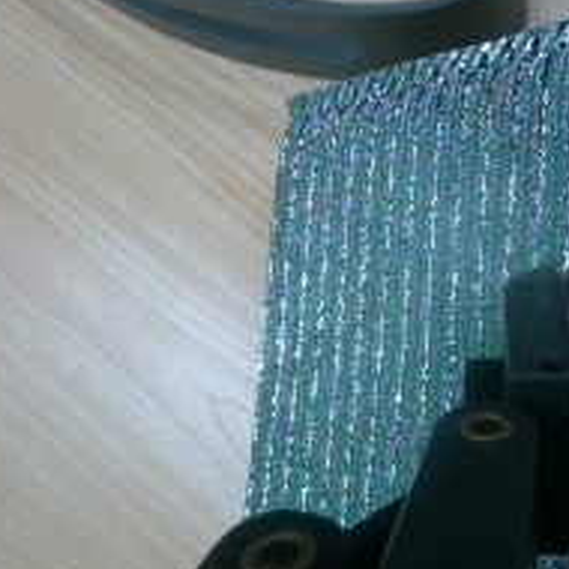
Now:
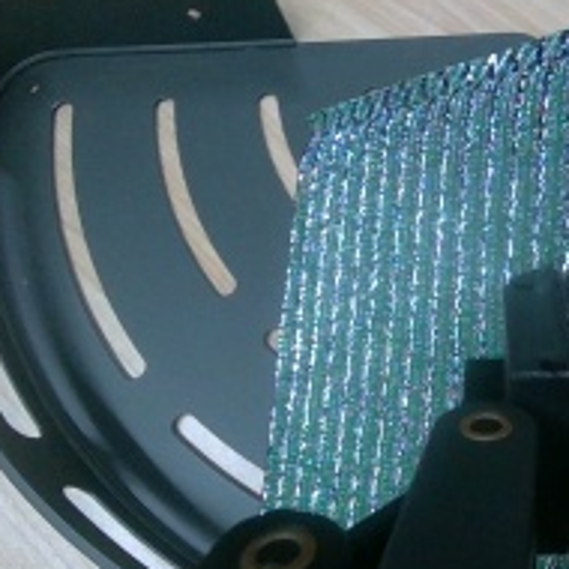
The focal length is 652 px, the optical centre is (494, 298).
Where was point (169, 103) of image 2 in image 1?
out of view
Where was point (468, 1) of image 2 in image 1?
out of view
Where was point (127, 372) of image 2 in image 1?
out of view
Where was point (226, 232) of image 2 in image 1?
out of view
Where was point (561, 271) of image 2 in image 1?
moved
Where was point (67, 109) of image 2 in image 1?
out of view
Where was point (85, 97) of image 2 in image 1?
out of view
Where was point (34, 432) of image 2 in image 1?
out of view
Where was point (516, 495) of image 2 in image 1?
on the gripper
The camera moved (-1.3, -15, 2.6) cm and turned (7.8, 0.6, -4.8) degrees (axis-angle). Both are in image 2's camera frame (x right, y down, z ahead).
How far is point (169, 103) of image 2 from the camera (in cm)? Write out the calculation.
In image 1: out of view, so can't triangulate
Depth ≈ 25.0 cm
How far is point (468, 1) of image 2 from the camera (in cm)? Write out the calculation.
In image 1: out of view, so can't triangulate
Depth ≈ 25.8 cm
